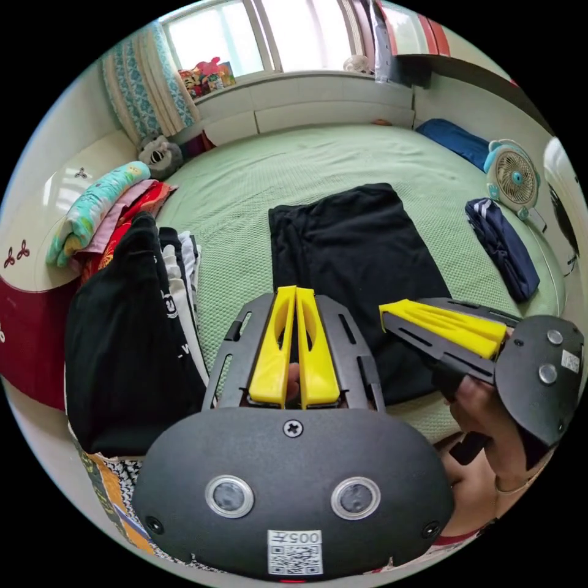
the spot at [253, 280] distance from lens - 286 mm
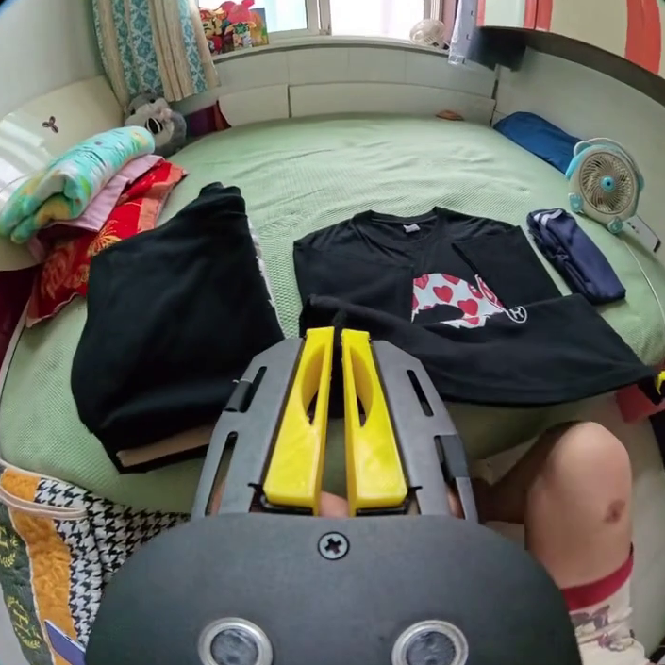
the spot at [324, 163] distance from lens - 755 mm
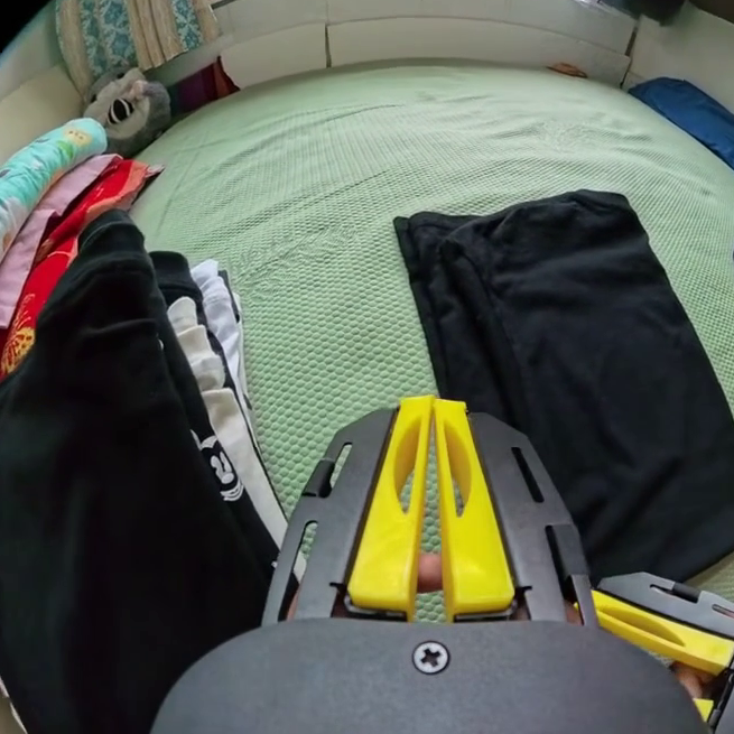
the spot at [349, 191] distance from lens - 370 mm
